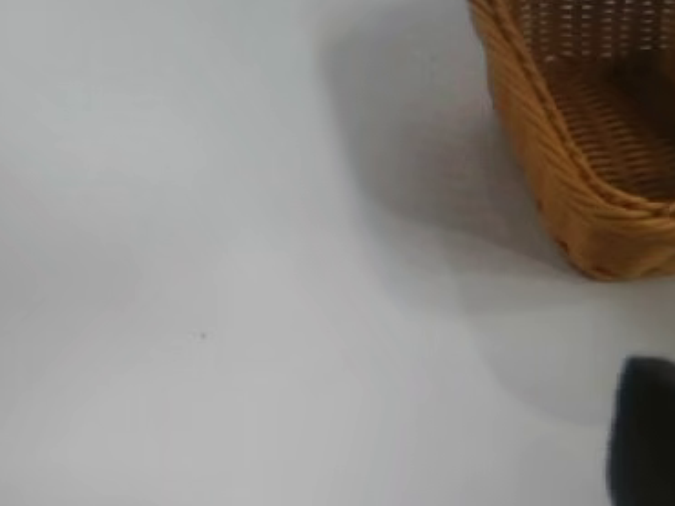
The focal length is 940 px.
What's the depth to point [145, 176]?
That's 482 mm.

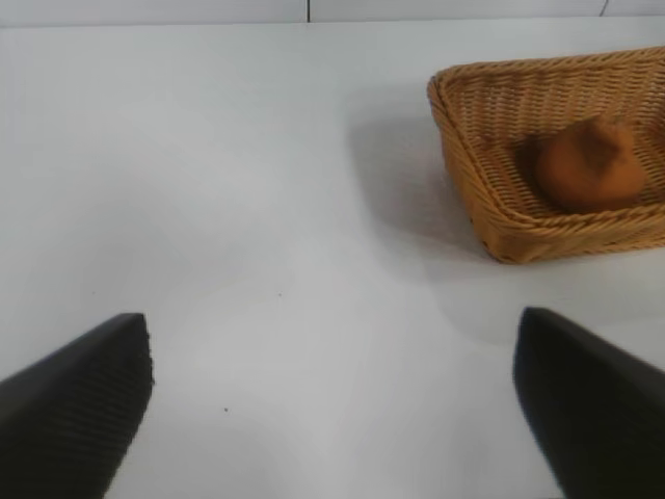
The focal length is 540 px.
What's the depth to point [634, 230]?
That's 391 mm.

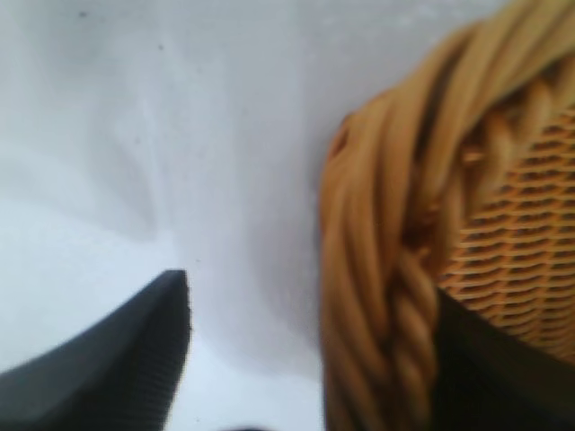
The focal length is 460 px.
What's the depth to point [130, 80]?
That's 131 mm.

